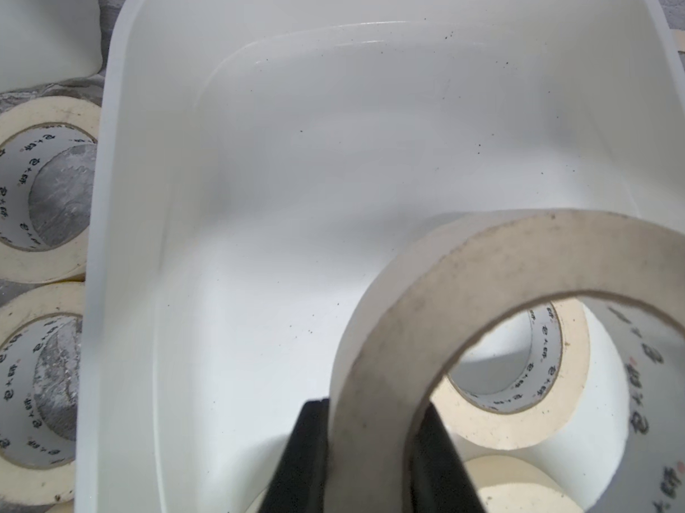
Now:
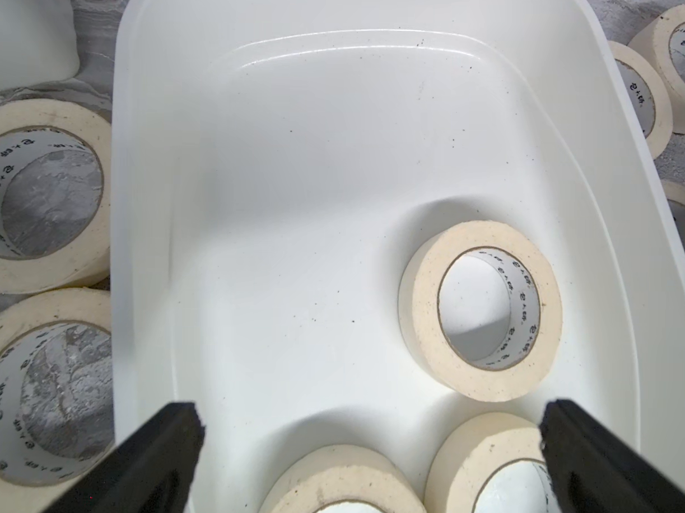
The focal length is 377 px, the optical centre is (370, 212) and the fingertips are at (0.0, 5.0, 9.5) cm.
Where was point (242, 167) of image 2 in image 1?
[248, 167]
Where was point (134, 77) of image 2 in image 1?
[126, 78]
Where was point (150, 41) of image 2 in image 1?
[148, 40]
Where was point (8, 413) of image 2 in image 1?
[19, 392]
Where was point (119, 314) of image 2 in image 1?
[89, 316]
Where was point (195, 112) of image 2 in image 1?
[207, 110]
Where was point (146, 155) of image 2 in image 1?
[140, 155]
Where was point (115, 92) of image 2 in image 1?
[105, 93]
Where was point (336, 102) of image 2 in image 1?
[351, 100]
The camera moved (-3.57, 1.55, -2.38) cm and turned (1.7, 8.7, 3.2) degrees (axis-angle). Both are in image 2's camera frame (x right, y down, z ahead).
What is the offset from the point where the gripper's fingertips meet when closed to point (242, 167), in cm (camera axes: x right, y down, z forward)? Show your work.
Same point in image 1: (248, 167)
Lens distortion: small
With the camera's turn undone = (248, 167) rotated by (-1.7, -8.7, -3.2) degrees = (179, 185)
Parallax in x = 179 − 242 = -63 px
Pixels from centre = 179 − 370 = -191 px
Depth = (focal length × move right − pixels from centre × move ahead) ÷ parallax = (377 × (-3.57) − (-191) × (-2.38)) ÷ (-63) = (-1345.89 − 454.58) ÷ (-63) = -1800.47 ÷ (-63) = 28.6 cm
Right of the camera ≈ -9.7 cm
Down from the camera ≈ -3.2 cm
Offset = (right, down, depth) − fingertips = (-9.7, -3.2, 28.6) − (0.0, 5.0, 9.5) = (-9.7, -8.2, 19.1) cm
Between the fingers? no
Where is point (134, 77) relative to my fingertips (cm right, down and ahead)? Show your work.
Same point in image 1: (126, 78)
Lens distortion: small
With the camera's turn undone = (126, 78) rotated by (-1.7, -8.7, -3.2) degrees = (30, 92)
Parallax in x = 30 − 134 = -104 px
Pixels from centre = 30 − 370 = -340 px
Depth = (focal length × move right − pixels from centre × move ahead) ÷ parallax = (377 × (-3.57) − (-340) × (-2.38)) ÷ (-104) = (-1345.89 − 809.2) ÷ (-104) = -2155.09 ÷ (-104) = 20.7 cm
Right of the camera ≈ -13.0 cm
Down from the camera ≈ -7.0 cm
Offset = (right, down, depth) − fingertips = (-13.0, -7.0, 20.7) − (0.0, 5.0, 9.5) = (-13.0, -12.0, 11.2) cm
Between the fingers? no
